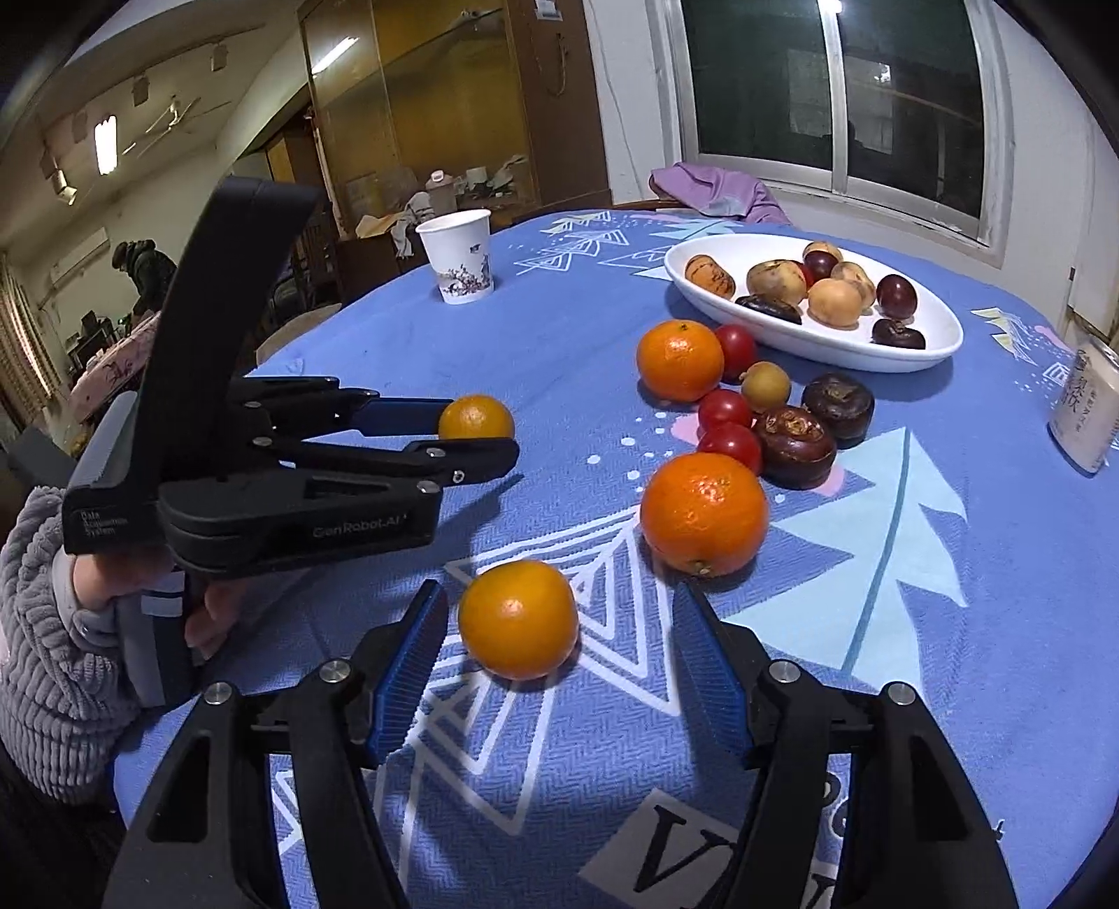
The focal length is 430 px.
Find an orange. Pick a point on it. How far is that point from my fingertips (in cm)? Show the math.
Where the fingertips would meet: at (565, 595), depth ≈ 12.9 cm
Orange: at (705, 509), depth ≈ 13.1 cm
Forward = object depth - fingertip depth = 13.1 - 12.9 = 0.2 cm
Right of the fingertips ≈ 4.4 cm
Down from the fingertips ≈ -2.6 cm
Straight-line distance = sqrt(forward^2 + right^2 + down^2) = sqrt(0.2^2 + 4.4^2 + (-2.6)^2) = 5.1 cm
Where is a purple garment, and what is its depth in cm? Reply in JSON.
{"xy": [713, 191], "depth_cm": 91.7}
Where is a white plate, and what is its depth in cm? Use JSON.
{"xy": [810, 339], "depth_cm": 20.4}
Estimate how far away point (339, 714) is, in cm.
6.4
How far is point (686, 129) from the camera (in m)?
1.102
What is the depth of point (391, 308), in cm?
40.0
